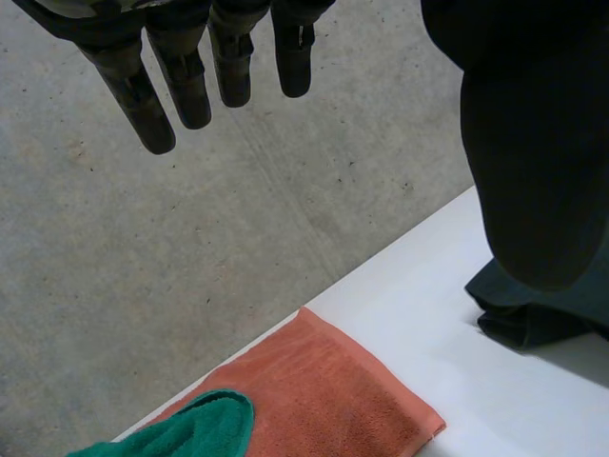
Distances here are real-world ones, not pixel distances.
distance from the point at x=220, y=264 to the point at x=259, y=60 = 36 centimetres
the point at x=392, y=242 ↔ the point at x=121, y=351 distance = 50 centimetres
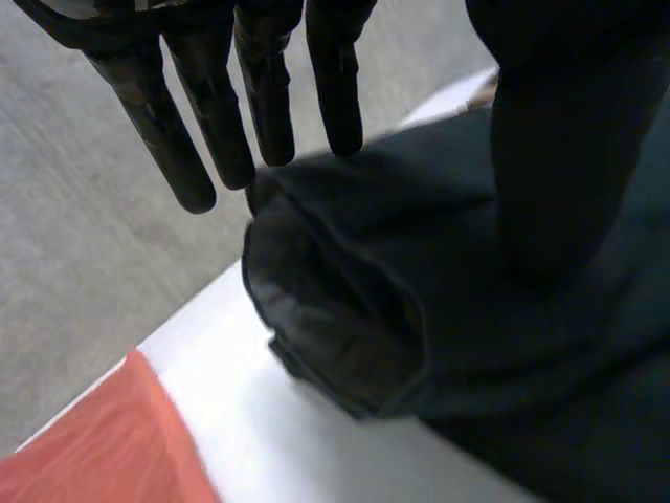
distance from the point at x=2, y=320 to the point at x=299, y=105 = 51 centimetres
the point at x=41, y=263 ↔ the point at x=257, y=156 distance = 32 centimetres
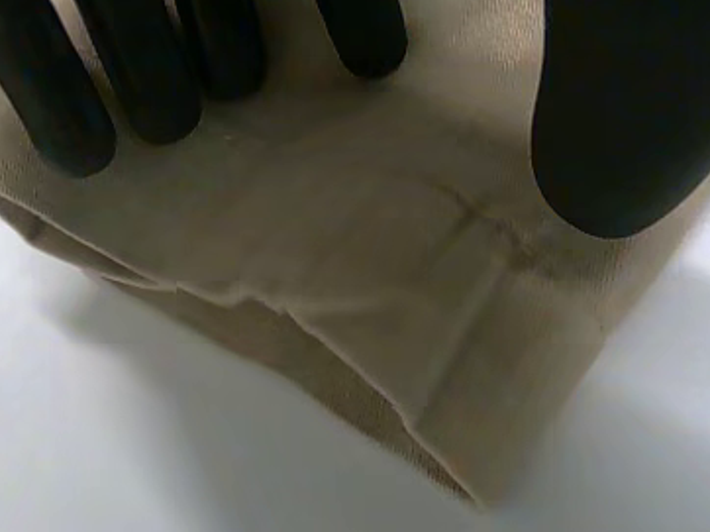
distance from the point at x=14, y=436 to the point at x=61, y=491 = 2 centimetres
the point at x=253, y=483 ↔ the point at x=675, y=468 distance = 8 centimetres
